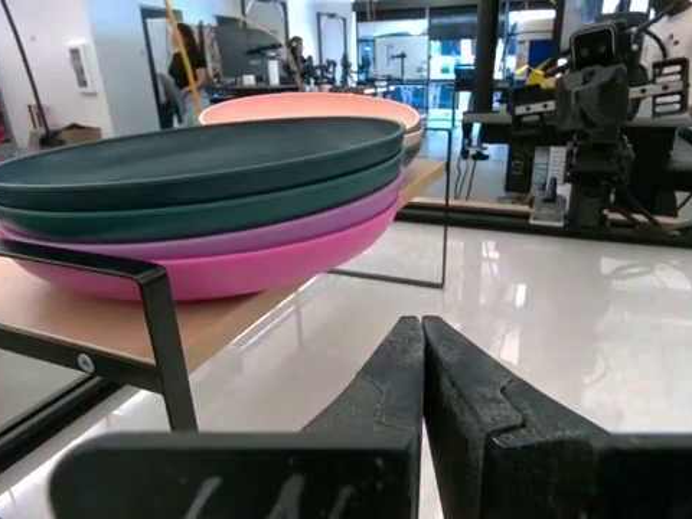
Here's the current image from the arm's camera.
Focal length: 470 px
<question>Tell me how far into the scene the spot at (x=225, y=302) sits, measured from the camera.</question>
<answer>7.9 in</answer>
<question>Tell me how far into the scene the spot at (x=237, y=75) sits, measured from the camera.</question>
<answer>152.6 in</answer>
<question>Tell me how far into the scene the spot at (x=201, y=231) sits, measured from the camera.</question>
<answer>6.8 in</answer>
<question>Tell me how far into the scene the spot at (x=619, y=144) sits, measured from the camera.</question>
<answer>23.6 in</answer>
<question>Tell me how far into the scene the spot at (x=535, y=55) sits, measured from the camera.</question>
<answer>44.0 in</answer>
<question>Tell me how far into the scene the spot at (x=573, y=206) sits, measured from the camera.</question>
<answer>26.7 in</answer>
